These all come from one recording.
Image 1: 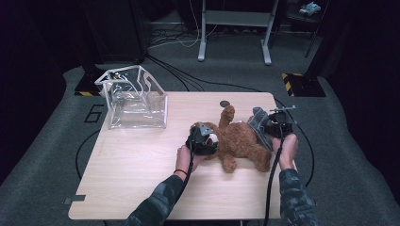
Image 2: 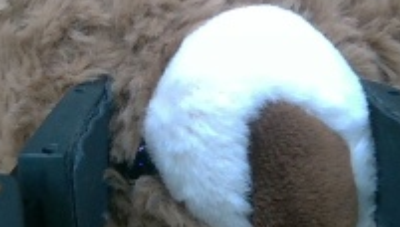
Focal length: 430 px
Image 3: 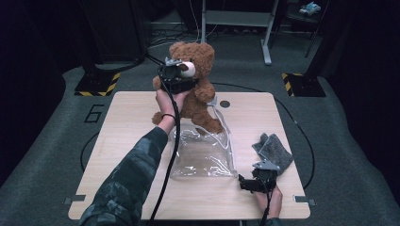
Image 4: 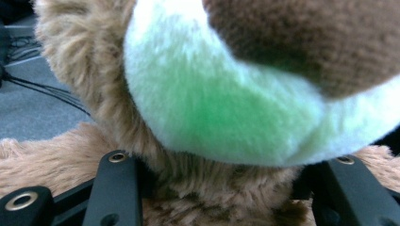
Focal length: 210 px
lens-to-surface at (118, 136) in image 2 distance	8.0 cm
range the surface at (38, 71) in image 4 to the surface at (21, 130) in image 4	60.7 cm
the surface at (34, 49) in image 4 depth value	169.1 cm
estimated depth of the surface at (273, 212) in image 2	6.8 cm
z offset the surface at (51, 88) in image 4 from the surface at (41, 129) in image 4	25.7 cm
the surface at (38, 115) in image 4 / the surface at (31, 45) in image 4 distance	88.0 cm
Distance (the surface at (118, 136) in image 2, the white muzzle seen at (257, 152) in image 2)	2.7 cm
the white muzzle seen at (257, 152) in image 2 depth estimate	6.7 cm
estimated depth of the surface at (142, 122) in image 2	8.0 cm
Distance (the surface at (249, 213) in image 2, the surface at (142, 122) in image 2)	2.6 cm
